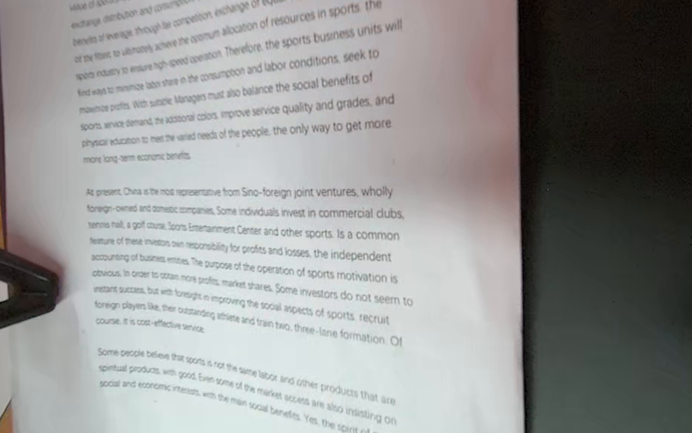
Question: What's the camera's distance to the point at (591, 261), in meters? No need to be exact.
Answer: Approximately 0.13 meters.

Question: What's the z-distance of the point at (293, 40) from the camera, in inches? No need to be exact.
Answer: Roughly 7 inches from the viewpoint.

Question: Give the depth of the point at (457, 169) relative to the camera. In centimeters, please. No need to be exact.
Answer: Roughly 15 centimeters from the viewpoint.

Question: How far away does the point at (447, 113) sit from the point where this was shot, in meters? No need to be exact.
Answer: Approximately 0.15 meters.

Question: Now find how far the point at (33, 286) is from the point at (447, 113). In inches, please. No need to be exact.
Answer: ~7 inches

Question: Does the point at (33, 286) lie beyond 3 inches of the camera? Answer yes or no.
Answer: yes

